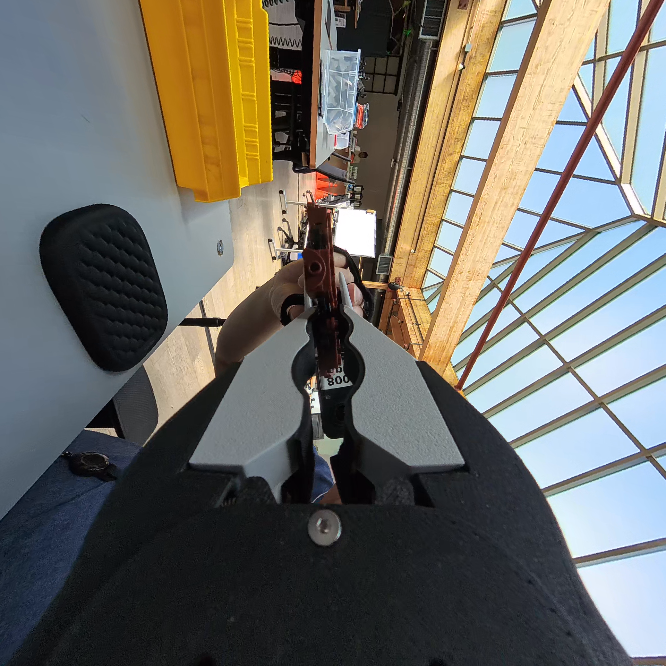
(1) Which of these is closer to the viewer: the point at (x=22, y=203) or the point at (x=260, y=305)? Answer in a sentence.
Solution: The point at (x=22, y=203) is nearer the lens.
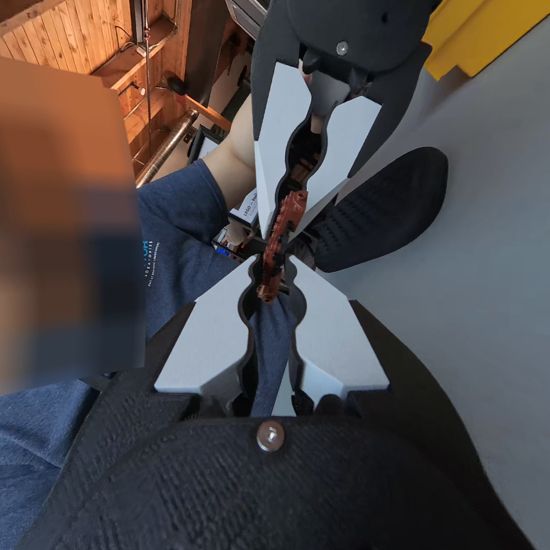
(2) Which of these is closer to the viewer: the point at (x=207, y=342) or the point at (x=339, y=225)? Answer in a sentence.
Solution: The point at (x=207, y=342) is nearer the lens.
